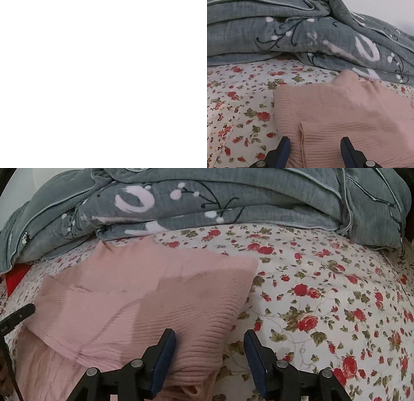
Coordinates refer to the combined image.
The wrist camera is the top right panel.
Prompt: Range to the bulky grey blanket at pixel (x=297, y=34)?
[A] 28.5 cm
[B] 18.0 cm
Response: A

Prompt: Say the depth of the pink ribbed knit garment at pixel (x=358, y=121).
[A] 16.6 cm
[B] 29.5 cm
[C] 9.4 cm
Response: A

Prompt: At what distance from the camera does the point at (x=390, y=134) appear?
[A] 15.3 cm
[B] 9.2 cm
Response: A

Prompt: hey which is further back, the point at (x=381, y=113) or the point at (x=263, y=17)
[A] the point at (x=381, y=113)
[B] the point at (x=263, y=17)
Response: B

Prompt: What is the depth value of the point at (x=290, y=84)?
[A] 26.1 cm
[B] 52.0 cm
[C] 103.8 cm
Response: A

